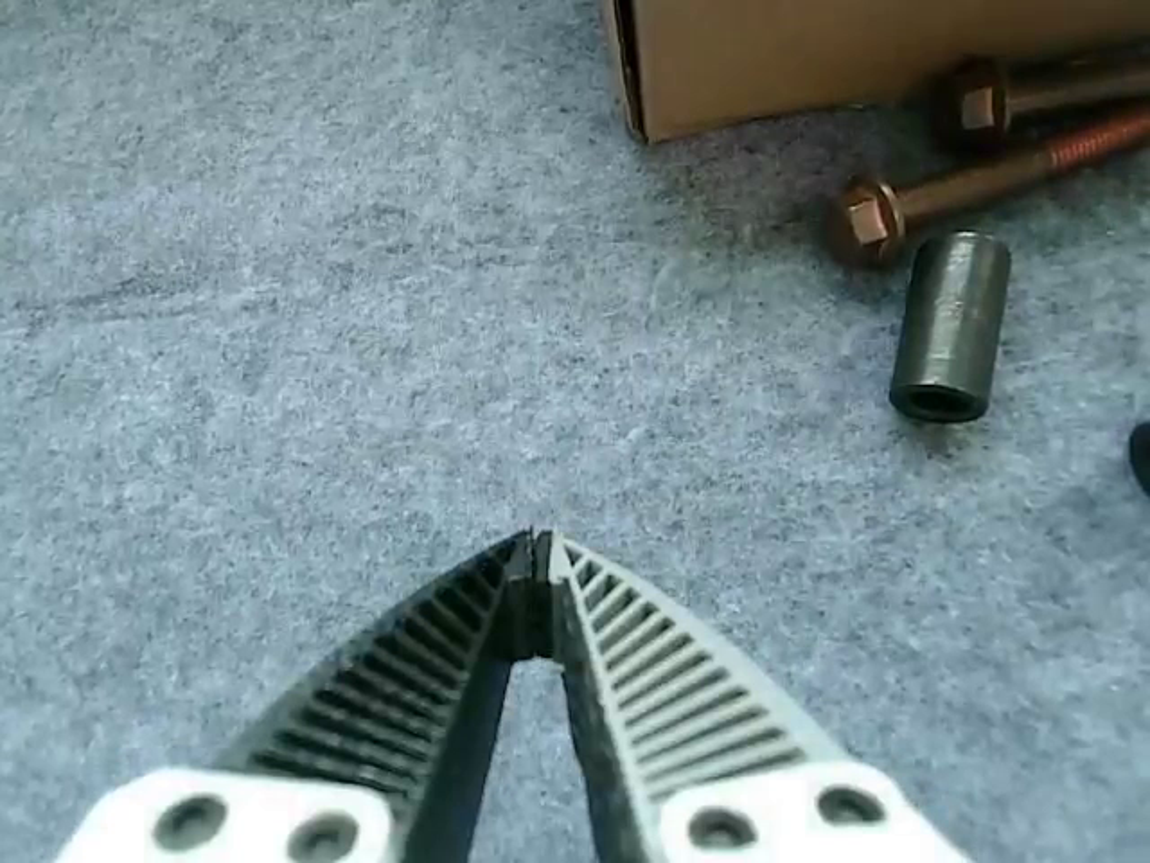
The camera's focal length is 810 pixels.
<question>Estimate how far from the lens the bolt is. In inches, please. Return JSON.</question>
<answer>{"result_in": 6.4}</answer>
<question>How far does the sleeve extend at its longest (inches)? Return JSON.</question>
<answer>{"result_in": 1.4}</answer>
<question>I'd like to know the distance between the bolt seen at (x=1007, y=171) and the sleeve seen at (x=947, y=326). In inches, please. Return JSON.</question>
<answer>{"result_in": 1.6}</answer>
